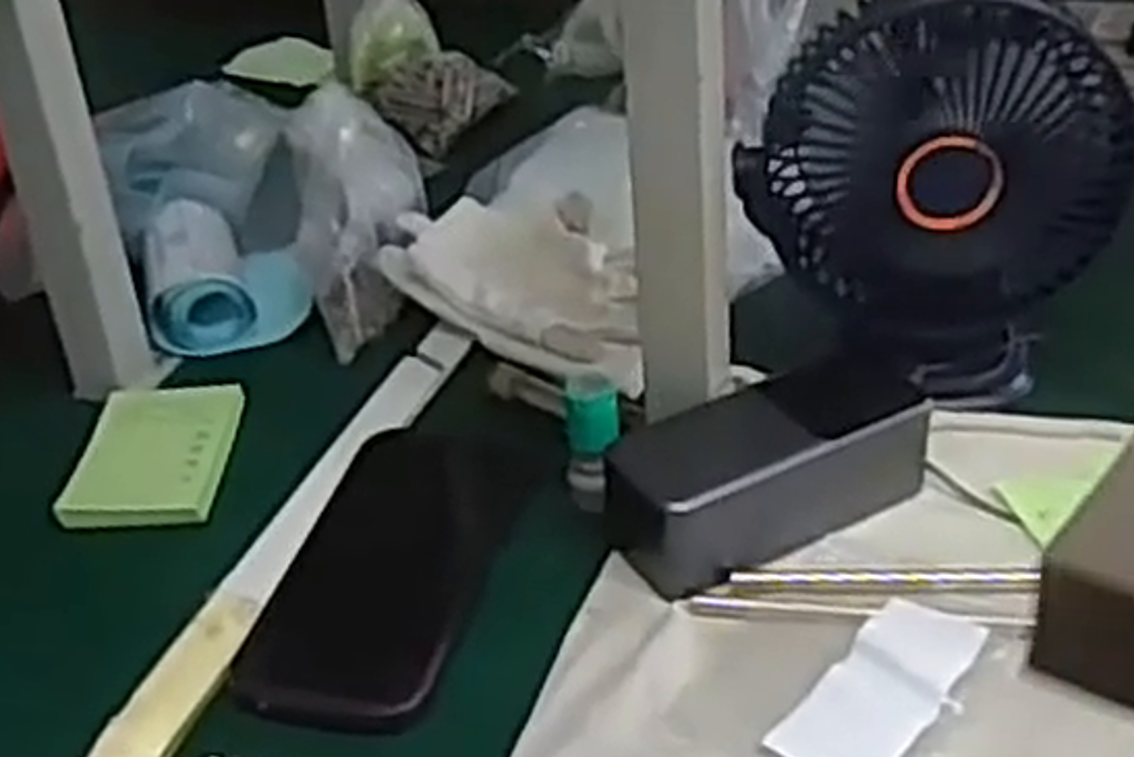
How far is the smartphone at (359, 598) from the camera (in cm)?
64.4
